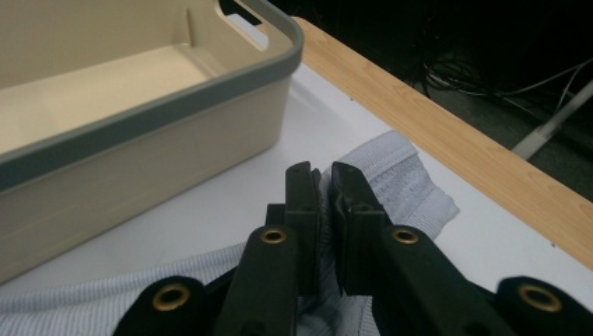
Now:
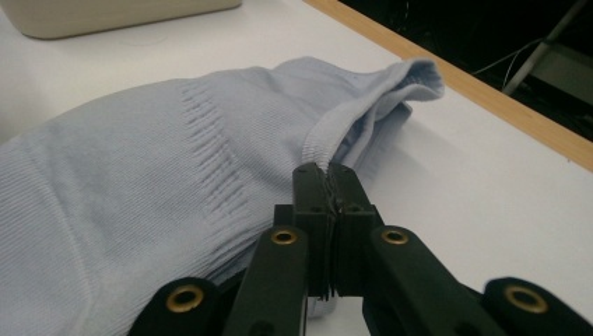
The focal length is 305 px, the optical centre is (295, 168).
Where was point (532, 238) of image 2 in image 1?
out of view
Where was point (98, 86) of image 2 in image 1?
out of view
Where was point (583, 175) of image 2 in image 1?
out of view
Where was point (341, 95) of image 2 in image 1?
out of view
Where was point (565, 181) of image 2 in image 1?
out of view
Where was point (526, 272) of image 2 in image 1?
out of view
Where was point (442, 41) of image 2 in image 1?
[482, 53]
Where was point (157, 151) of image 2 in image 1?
out of view
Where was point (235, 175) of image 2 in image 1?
out of view
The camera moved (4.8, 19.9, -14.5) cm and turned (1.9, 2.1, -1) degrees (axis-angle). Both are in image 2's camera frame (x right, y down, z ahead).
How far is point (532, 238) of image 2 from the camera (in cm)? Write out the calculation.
In image 1: out of view, so can't triangulate
Estimated depth ≈ 22.2 cm
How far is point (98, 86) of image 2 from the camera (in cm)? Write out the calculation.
In image 1: out of view, so can't triangulate
Estimated depth ≈ 26.2 cm
